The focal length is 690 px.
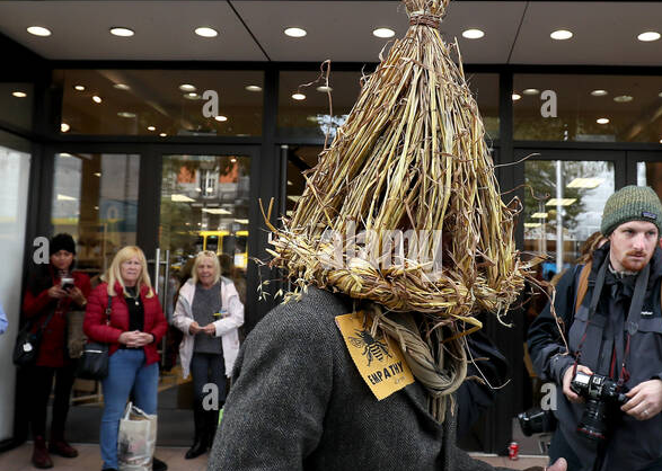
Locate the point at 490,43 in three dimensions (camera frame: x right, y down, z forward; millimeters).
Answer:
(1464, -1722, 6385)

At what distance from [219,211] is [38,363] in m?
2.27

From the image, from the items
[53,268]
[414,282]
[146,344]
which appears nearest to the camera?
[414,282]

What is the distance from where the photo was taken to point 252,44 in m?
6.79

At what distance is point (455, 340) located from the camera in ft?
4.58

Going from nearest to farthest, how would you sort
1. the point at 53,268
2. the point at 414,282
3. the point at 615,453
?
the point at 414,282 → the point at 615,453 → the point at 53,268

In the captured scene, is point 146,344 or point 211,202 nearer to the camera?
point 146,344

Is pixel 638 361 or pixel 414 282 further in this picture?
pixel 638 361

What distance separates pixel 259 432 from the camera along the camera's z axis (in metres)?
1.12

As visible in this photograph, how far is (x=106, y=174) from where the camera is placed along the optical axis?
756 centimetres

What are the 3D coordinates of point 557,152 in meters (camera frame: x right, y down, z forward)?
(2.31, -0.82, 6.96)

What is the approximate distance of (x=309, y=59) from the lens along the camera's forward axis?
7104 mm

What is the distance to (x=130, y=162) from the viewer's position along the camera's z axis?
7527 mm

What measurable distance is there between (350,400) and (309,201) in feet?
1.35

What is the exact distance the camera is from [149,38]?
6.79 metres

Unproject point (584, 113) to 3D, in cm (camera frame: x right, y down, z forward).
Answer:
(260, -123, 702)

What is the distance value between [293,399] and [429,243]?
36cm

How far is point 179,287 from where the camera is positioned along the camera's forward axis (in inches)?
287

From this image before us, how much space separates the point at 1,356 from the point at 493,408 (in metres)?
4.89

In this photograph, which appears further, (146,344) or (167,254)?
(167,254)

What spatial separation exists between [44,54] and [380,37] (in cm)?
347

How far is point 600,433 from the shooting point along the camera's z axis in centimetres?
237

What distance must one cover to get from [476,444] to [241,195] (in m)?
3.48
